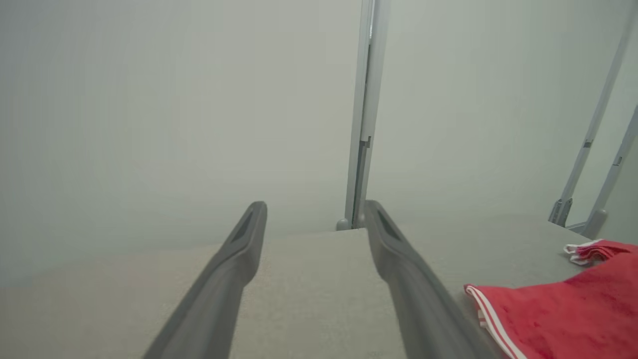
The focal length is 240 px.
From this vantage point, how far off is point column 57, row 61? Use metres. 0.449 m.
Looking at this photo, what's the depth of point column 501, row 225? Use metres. 0.519 m.
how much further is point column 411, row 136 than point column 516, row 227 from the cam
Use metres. 0.241 m.
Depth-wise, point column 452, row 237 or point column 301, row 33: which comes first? Point column 452, row 237.
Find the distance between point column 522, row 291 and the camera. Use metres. 0.286 m.
